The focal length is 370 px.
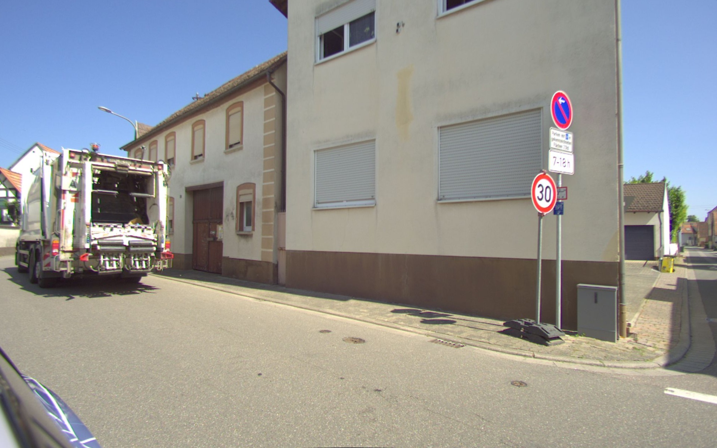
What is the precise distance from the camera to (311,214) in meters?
9.67

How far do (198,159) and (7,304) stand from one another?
8.13 metres

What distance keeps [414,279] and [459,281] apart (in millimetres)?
936

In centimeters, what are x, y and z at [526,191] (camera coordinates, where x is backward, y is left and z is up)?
(-658, -307, 54)

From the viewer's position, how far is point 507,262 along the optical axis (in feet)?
22.0

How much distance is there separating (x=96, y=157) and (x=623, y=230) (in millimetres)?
10366

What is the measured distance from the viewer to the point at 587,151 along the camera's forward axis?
598cm

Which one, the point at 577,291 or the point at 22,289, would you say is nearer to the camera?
the point at 577,291

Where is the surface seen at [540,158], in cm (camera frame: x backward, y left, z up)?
(-645, -324, 109)

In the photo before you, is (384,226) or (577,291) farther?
(384,226)

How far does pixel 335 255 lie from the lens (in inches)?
362

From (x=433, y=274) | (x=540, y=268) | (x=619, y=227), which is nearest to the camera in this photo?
(x=619, y=227)

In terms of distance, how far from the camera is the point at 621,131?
566 cm

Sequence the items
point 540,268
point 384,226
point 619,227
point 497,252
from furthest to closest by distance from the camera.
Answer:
point 384,226, point 497,252, point 540,268, point 619,227

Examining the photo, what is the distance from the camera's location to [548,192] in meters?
6.31

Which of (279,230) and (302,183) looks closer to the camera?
(302,183)

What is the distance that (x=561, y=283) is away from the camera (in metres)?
6.06

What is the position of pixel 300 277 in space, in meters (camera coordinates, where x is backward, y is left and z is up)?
(-9.89, 1.40, -1.41)

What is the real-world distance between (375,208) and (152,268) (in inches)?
207

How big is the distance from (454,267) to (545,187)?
2165 millimetres

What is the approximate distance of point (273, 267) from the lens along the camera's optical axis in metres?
10.7

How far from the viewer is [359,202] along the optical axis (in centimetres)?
888

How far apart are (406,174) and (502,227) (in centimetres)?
228
